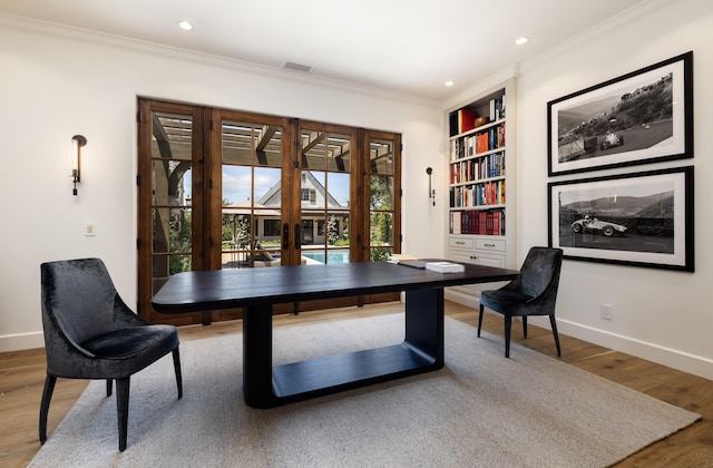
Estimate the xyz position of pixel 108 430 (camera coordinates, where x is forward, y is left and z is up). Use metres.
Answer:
(1.71, 1.29, -1.03)

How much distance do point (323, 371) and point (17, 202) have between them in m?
3.09

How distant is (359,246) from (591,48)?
321 centimetres

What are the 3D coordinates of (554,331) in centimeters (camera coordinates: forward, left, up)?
(271, -164, -81)

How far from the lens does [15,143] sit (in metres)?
2.88

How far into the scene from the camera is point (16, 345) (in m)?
2.89

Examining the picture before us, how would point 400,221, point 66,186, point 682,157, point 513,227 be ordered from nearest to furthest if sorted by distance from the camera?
point 682,157 → point 66,186 → point 513,227 → point 400,221

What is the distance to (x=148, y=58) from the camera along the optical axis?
332 centimetres

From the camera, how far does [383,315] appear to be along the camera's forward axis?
394 cm

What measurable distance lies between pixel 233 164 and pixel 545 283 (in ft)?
11.2

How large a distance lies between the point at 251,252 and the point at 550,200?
3.35m

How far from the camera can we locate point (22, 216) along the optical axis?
9.53 ft

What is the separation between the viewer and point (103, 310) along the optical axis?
1958mm

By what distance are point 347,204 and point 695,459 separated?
3642 millimetres

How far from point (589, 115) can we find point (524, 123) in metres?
0.72

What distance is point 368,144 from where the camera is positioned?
4469 mm

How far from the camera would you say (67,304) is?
172 centimetres

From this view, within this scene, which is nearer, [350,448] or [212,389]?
[350,448]

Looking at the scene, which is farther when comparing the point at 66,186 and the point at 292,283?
the point at 66,186

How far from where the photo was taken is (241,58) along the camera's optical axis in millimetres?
3605

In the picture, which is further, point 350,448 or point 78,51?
point 78,51

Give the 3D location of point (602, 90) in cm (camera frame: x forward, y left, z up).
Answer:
(296, -223, 130)

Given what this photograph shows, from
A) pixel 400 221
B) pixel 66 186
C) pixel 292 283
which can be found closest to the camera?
pixel 292 283
